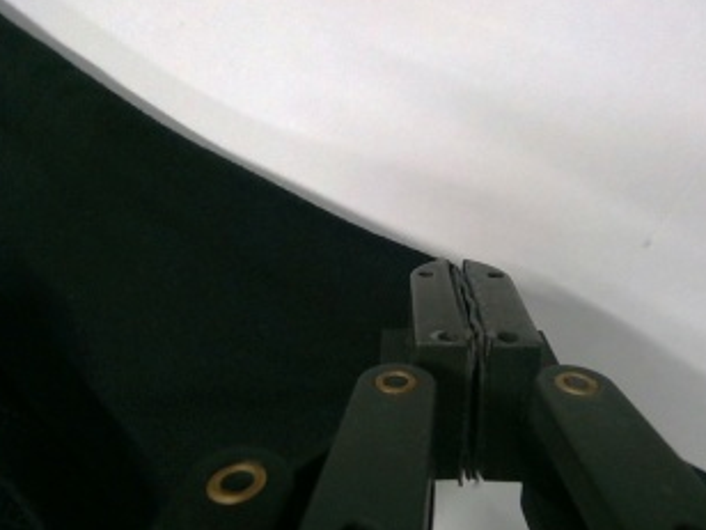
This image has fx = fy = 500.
Prompt: Estimate the distance from the camera to the spot at [92, 24]. [mm] Just the number.
Response: 223

Prompt: How far off is the spot at [443, 294] from whoever took this picture in mm? Just the number.
Response: 91

Prompt: how far the spot at [92, 24] from the spot at [228, 72]
[mm] Just the number.
Response: 82

Prompt: How far away from the viewer does the spot at [558, 138] sit in mm? Just the number.
Response: 137

Prompt: Quick one: depth of the spot at [569, 281] in mm? Just the number.
Response: 122

Prompt: how far the spot at [569, 281] from the spot at [443, 294]
[mm] Just the number.
Response: 49

